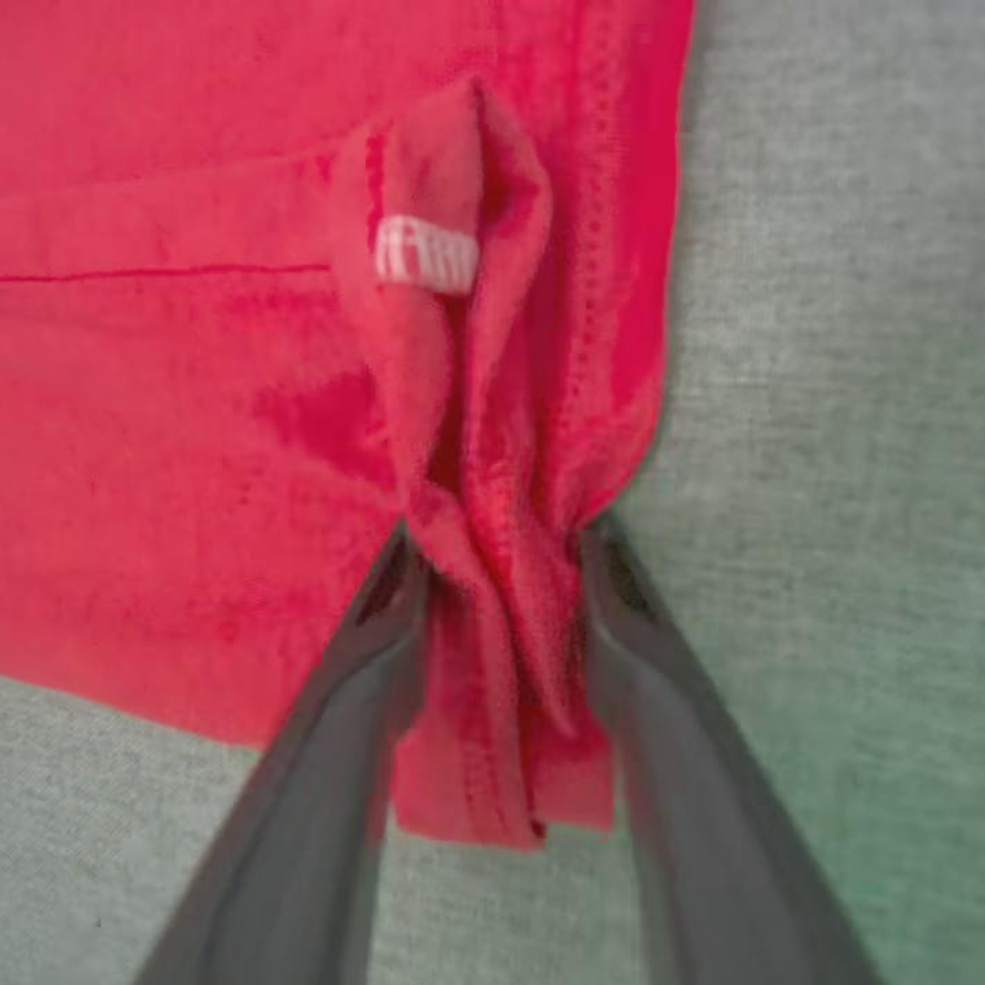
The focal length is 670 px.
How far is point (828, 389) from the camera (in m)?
0.084
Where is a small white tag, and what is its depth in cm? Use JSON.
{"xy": [426, 258], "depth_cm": 8.1}
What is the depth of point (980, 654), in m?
0.081
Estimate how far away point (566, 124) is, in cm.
8.7
